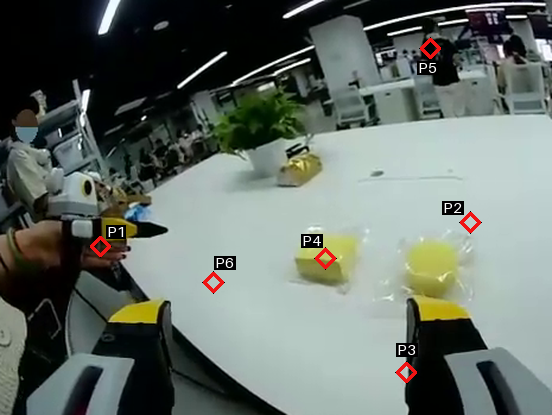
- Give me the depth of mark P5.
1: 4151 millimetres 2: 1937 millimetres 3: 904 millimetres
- 2
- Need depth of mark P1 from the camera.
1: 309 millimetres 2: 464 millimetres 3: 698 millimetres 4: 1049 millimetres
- 1
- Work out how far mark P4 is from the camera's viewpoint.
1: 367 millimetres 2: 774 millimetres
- 1
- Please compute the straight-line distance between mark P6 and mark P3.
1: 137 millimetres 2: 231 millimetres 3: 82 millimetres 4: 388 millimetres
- 4
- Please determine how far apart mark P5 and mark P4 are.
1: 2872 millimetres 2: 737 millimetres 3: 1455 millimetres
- 1
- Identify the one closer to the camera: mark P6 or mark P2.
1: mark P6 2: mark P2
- 2
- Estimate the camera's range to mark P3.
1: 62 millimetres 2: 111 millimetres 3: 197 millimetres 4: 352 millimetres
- 3
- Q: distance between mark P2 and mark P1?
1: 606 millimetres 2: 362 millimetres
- 1
